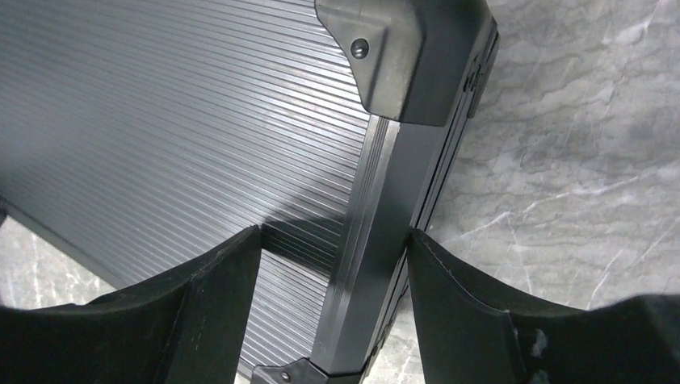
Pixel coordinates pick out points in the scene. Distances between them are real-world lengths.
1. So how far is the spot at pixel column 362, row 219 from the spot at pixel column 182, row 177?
approx. 8.6 centimeters
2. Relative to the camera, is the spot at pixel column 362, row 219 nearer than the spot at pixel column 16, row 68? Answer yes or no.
yes
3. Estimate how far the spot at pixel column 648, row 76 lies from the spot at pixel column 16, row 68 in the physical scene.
approx. 31.7 centimeters
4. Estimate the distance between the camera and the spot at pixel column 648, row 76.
approx. 15.4 centimeters
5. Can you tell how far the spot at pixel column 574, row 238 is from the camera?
approx. 18.5 centimeters
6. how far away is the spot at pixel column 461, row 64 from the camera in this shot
approx. 10.0 centimeters
